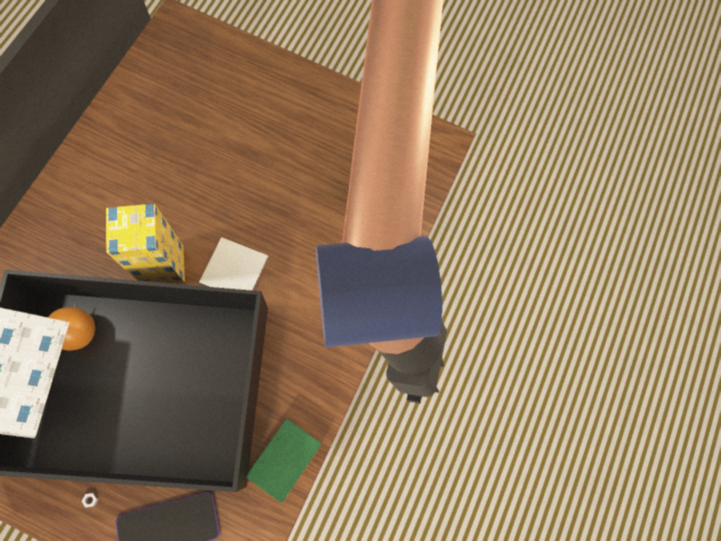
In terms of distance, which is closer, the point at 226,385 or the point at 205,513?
the point at 205,513

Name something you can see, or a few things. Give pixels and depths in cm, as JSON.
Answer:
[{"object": "box", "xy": [144, 243], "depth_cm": 86.1}, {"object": "tile", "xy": [233, 267], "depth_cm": 104.9}, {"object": "phone", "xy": [172, 520], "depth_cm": 92.1}, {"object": "sponge", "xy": [283, 461], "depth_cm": 92.7}]

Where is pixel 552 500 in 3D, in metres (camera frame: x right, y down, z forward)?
(0.535, 0.644, 1.627)

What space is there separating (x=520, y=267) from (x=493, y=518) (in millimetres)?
741

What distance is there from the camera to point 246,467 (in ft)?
3.041

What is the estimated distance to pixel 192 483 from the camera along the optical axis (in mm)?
848

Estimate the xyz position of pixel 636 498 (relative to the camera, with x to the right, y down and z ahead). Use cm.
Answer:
(78.0, 64.3, 164.3)

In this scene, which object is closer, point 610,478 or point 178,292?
point 178,292

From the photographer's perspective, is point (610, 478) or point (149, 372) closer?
point (149, 372)

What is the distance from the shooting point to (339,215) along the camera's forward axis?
1.099m

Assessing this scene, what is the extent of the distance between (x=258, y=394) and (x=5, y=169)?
2.179 ft

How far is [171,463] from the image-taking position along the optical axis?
950 mm

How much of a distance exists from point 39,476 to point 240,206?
21.36 inches

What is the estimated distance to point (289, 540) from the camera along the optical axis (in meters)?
1.555

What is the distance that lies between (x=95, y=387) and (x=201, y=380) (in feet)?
0.576

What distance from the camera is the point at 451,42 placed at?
6.737 ft

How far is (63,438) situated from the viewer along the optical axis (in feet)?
3.119

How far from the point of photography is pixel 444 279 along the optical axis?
179.7 centimetres
